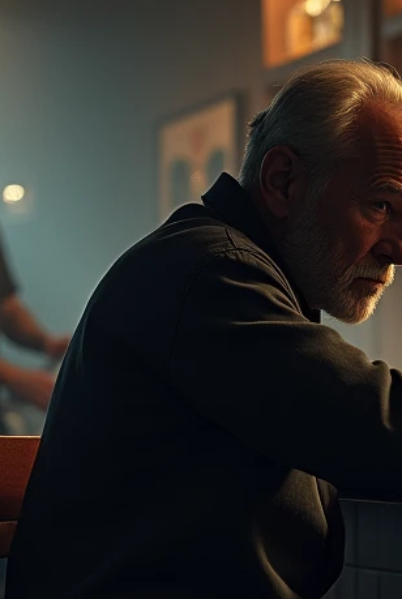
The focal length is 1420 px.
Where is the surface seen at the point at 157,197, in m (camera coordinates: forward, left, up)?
(4.39, 0.13, 0.31)

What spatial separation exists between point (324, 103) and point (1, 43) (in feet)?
13.5

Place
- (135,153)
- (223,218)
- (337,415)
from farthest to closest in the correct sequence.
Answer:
(135,153)
(223,218)
(337,415)

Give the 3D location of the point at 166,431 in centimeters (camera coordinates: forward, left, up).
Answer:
(132, 3, -12)

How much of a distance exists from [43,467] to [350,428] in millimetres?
321

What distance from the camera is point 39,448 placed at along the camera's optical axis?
142 centimetres

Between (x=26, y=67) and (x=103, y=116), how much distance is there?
65cm

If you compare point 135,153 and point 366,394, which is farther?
point 135,153

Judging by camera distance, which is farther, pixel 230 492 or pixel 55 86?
pixel 55 86

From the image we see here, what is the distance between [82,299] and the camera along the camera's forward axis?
4.95m

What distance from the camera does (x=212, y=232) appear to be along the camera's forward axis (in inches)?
54.0

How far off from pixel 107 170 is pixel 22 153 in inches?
28.7

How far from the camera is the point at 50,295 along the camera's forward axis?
5223mm

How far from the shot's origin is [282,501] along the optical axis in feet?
4.38

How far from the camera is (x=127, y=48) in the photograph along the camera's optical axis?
4614 millimetres

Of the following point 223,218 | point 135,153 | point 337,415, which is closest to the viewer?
point 337,415

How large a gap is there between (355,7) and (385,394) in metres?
2.13

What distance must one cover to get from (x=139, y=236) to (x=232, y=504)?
3.19 metres

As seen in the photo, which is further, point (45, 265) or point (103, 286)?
point (45, 265)

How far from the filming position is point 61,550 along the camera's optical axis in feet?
4.37

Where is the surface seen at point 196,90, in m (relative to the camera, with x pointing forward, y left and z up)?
(4.14, 0.01, 0.59)

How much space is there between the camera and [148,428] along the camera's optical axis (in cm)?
133

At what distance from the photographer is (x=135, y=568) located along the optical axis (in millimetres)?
1283
